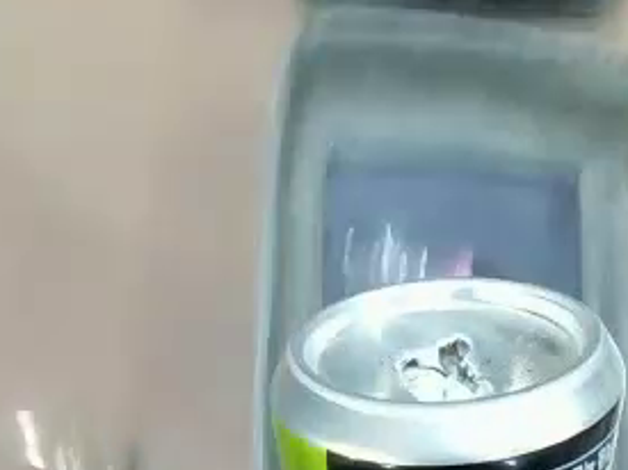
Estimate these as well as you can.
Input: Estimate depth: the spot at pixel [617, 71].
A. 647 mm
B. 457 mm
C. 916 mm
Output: B.
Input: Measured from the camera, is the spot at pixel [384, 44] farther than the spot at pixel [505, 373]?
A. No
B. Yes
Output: B.
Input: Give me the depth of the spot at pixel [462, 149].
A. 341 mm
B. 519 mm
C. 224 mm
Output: B.
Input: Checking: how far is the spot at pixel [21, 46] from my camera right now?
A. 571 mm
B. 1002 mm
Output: A.
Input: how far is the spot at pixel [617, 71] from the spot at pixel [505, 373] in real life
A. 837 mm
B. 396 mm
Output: B.
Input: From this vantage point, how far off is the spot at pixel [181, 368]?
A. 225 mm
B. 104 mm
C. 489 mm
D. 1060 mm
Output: C.
